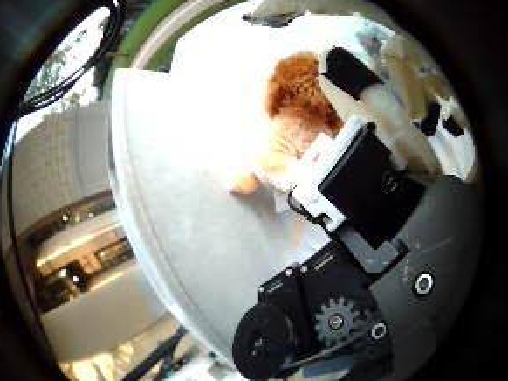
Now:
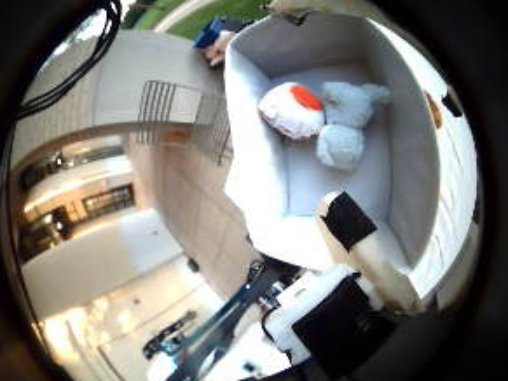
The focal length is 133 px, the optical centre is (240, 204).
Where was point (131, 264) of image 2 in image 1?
[150, 308]
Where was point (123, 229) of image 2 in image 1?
[137, 276]
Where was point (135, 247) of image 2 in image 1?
[151, 292]
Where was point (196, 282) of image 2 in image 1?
hidden
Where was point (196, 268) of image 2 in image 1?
hidden
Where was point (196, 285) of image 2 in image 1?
hidden
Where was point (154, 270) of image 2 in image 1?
hidden
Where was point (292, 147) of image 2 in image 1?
hidden
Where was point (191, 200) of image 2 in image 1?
hidden
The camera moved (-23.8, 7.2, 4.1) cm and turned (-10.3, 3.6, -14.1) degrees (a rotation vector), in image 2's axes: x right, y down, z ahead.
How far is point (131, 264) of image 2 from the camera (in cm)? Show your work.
Match in image 1: (150, 308)
Lens distortion: too large to triangulate
Depth by eye: about 236.6 cm
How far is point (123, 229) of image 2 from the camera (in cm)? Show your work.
Match in image 1: (137, 276)
Lens distortion: too large to triangulate
Depth by eye: about 287.8 cm
